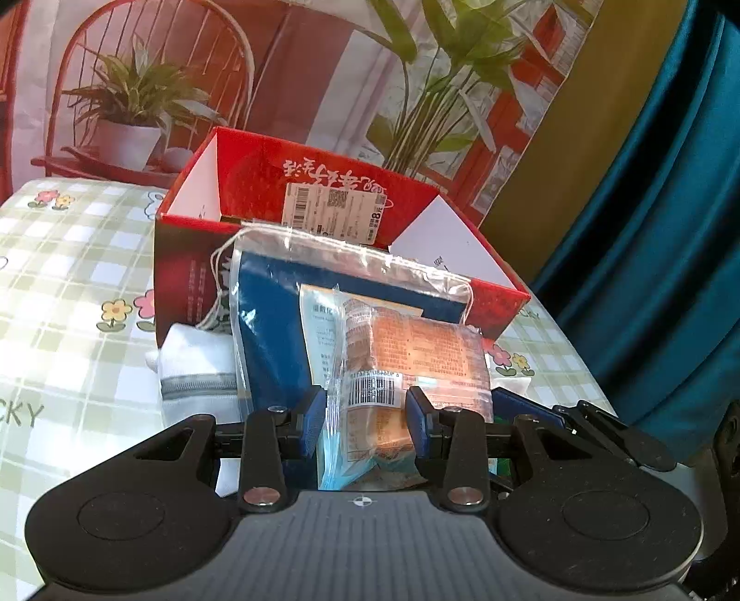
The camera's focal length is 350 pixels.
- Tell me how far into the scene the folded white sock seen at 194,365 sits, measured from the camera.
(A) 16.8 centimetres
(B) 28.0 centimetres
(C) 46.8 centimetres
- (A) 16.8 centimetres
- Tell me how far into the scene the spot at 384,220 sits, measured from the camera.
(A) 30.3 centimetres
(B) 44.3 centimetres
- (B) 44.3 centimetres
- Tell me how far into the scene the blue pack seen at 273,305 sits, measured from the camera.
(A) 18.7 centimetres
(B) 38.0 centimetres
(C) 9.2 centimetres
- (A) 18.7 centimetres
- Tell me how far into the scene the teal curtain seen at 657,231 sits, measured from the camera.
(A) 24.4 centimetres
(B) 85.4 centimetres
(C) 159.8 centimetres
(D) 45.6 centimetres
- (D) 45.6 centimetres
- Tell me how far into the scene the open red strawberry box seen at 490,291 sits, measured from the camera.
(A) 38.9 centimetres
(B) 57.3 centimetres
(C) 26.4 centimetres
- (C) 26.4 centimetres
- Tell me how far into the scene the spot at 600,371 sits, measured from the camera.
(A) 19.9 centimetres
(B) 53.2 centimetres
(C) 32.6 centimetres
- (B) 53.2 centimetres
